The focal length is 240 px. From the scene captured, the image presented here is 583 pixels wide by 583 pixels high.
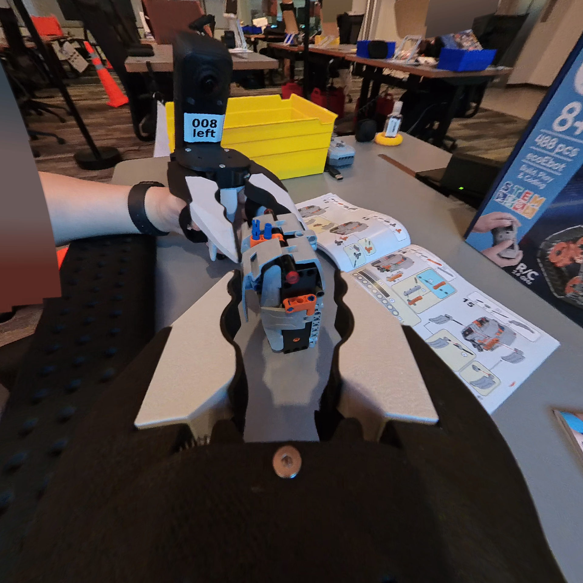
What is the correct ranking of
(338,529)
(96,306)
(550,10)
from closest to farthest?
(338,529)
(96,306)
(550,10)

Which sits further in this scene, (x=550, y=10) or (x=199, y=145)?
(x=550, y=10)

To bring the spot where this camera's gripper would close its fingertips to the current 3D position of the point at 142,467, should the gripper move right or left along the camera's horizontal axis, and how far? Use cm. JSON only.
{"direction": "left", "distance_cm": 3.1}

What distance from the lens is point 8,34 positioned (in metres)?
2.63

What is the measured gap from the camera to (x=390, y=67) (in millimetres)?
1890

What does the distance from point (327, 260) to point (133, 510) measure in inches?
11.92

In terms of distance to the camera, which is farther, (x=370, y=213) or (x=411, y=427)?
(x=370, y=213)

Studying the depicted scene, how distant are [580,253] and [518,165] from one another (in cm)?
11.1

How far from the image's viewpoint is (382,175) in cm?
51.0

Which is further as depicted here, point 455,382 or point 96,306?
point 96,306

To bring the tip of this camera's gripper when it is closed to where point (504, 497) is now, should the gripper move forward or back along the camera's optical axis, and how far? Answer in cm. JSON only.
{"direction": "back", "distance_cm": 10.5}

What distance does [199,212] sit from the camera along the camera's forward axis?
187 mm

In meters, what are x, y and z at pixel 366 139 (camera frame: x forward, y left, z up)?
(0.647, -0.199, 0.402)

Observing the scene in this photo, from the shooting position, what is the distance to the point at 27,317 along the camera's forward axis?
1.15 m

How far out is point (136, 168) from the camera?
52.1 cm

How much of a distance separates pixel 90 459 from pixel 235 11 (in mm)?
2199

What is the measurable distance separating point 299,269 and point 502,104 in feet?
20.15

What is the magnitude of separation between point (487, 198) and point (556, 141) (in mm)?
80

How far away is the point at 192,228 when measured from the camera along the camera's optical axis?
0.24 meters

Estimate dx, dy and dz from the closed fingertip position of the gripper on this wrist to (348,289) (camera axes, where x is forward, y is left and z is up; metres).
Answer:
(-0.041, -0.028, -0.012)

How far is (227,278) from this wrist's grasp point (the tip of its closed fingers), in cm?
4.5

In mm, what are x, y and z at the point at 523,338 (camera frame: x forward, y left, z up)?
(243, -230, -47)

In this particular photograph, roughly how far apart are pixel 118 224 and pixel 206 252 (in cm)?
10.7

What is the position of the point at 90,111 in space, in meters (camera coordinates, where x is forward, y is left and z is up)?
(3.482, 2.864, 2.561)

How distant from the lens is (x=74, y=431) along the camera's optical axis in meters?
0.17

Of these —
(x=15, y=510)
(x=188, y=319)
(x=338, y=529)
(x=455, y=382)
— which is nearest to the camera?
(x=338, y=529)

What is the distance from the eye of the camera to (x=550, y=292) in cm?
27.1
